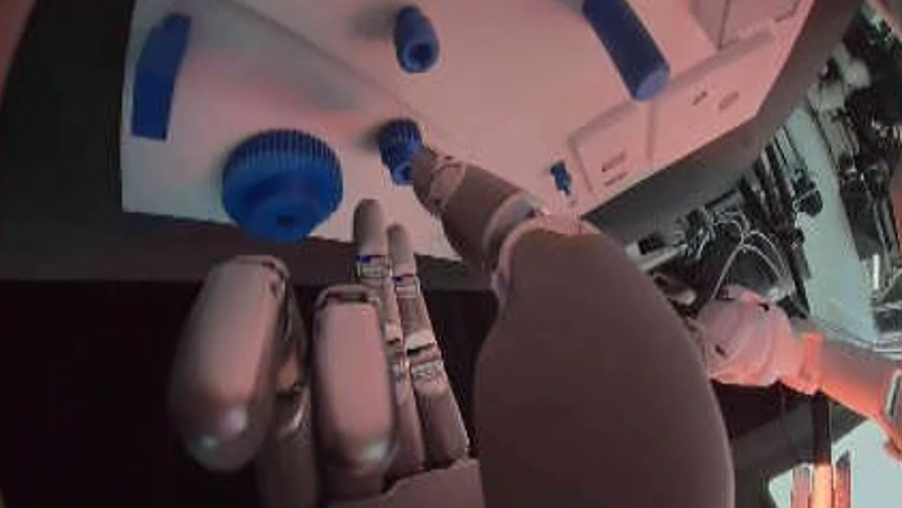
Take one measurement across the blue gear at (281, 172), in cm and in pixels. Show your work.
True span ≈ 4.6 cm
Opposite edges: (281, 131), (281, 241)
Span in pixels = 241 - 131 = 110 px
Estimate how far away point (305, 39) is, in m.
0.071
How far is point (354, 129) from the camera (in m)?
0.121
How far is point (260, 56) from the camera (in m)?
0.070
